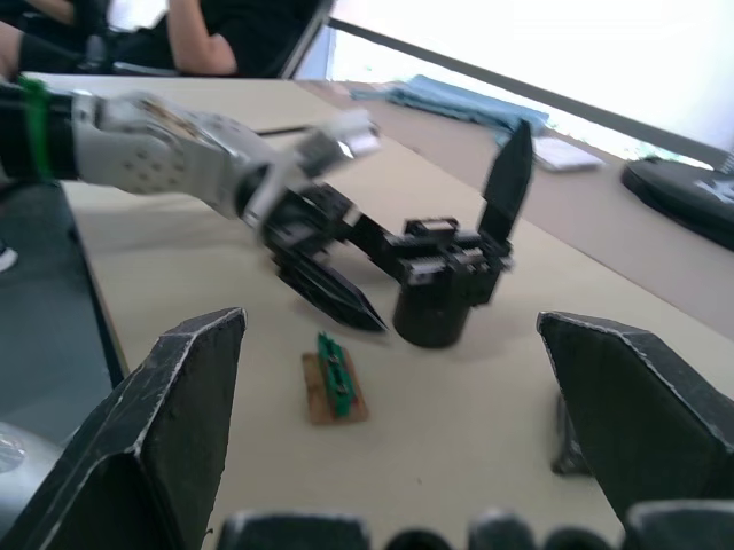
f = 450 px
Prompt: distance from camera to the point at 567,251? I need it in cm. Digits only.
Response: 42.3

Prompt: the point at 648,393 or the point at 260,298 nearer to camera
Response: point at 648,393

Prompt: delta depth the point at 424,155 vs the point at 609,386? I need it in cm. Digits only.
Response: 50.6

Prompt: Camera-wise, the point at 236,299 or the point at 507,456, which is closer?
Response: point at 507,456

